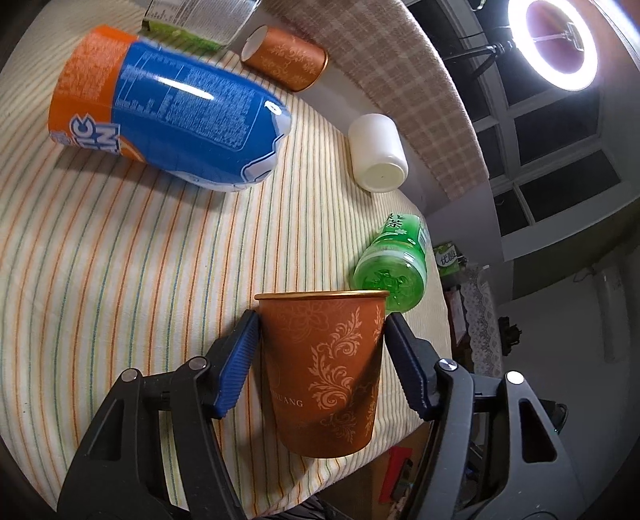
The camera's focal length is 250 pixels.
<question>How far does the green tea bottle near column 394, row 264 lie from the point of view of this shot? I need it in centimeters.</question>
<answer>I'd estimate 19.1 centimetres.</answer>
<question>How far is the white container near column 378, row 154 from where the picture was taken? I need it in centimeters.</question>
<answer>26.5 centimetres from the camera.</answer>
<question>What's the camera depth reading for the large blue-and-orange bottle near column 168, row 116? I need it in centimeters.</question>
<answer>That's 7.5 centimetres.</answer>
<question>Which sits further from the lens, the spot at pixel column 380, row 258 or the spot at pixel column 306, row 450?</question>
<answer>The spot at pixel column 380, row 258 is deeper.</answer>
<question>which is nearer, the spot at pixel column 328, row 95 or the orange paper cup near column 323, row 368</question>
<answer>The orange paper cup near column 323, row 368, it seems.</answer>
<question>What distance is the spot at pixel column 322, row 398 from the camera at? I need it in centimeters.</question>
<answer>About 9.2 centimetres.</answer>
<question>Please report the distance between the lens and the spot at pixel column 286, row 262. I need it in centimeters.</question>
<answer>That's 17.0 centimetres.</answer>
